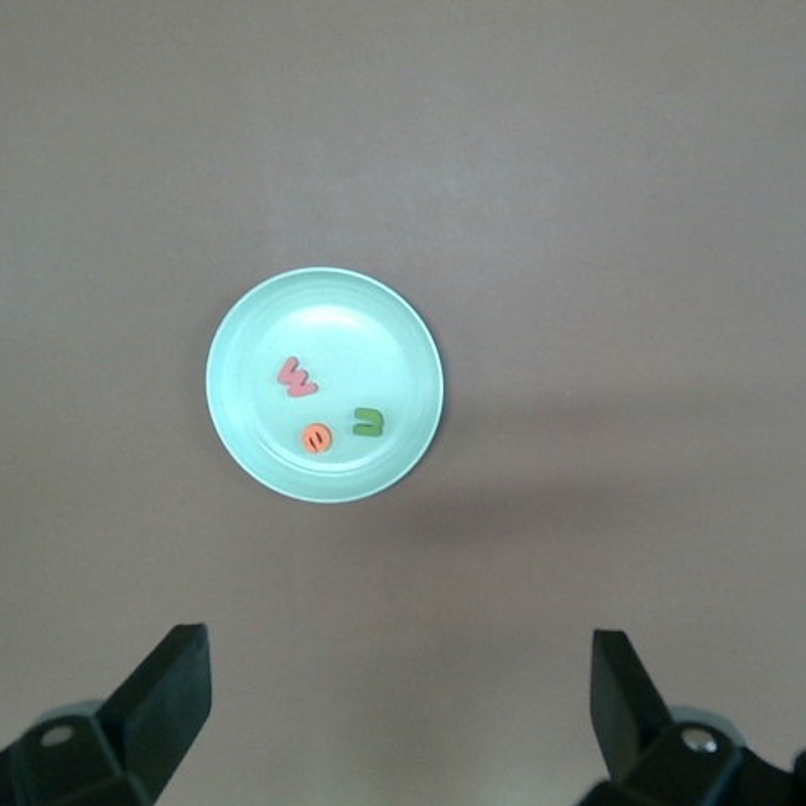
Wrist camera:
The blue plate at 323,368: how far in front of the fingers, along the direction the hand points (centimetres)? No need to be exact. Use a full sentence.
Along the gripper's pointing direction, the blue plate at 323,368 lies ahead of the fingertips by 40 centimetres.
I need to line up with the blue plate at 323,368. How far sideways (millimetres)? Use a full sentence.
The horizontal offset in the image from the tool tip to the blue plate at 323,368 is 94 millimetres left.
